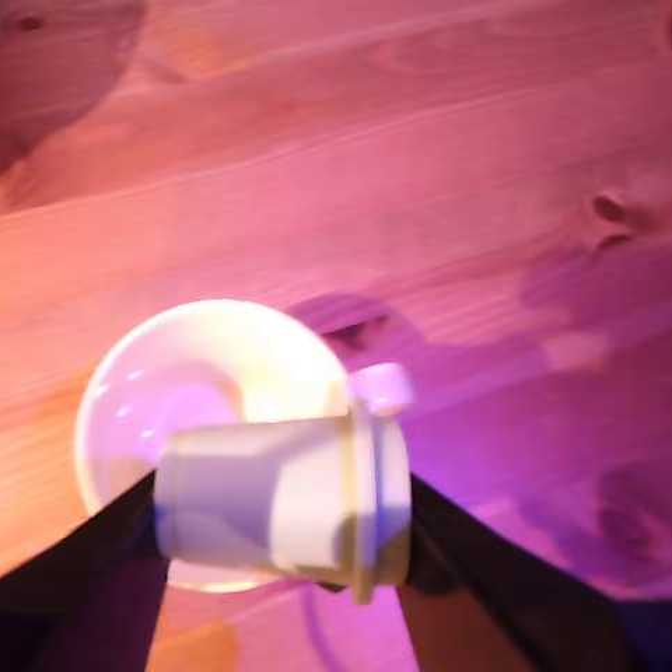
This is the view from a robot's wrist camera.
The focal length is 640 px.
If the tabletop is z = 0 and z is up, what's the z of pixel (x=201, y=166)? approx. 0.0 in
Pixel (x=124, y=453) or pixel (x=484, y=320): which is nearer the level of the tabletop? pixel (x=484, y=320)
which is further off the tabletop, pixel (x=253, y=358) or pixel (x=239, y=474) pixel (x=239, y=474)
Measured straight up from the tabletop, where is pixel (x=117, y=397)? approx. 2.8 in
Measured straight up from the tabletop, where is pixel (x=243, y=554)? approx. 5.8 in
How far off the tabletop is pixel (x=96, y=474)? approx. 3.0 in
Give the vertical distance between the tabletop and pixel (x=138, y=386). approx. 2.6 in
